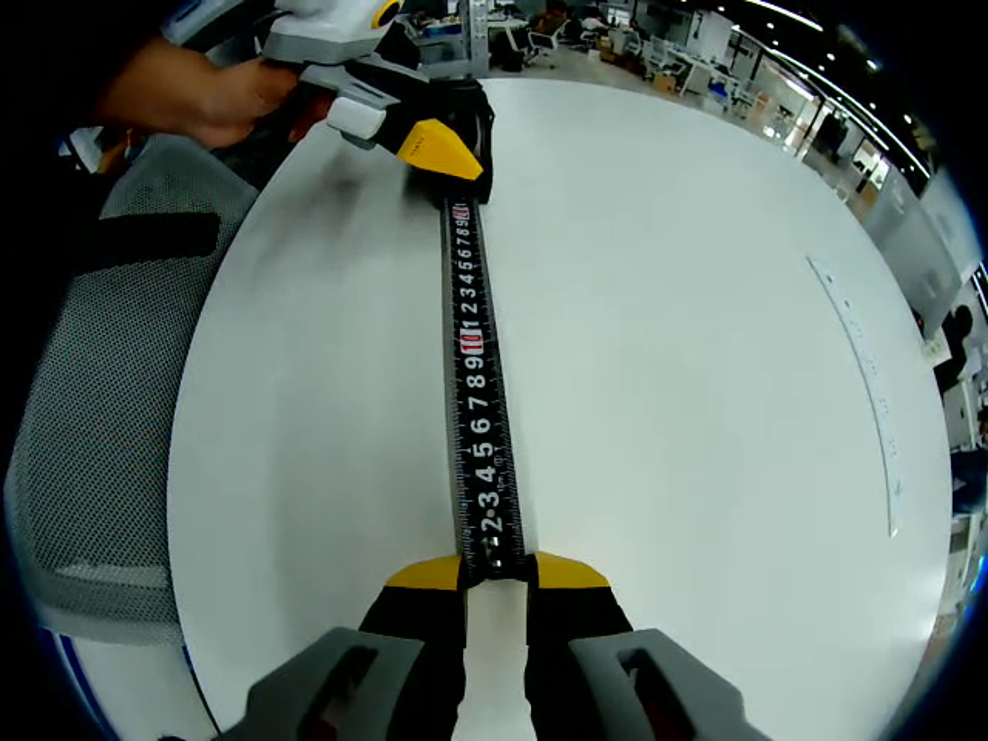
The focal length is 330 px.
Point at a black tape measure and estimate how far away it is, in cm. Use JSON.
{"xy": [491, 541], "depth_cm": 10.9}
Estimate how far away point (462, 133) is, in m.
0.16
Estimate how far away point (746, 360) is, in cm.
15.6
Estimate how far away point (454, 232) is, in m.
0.17
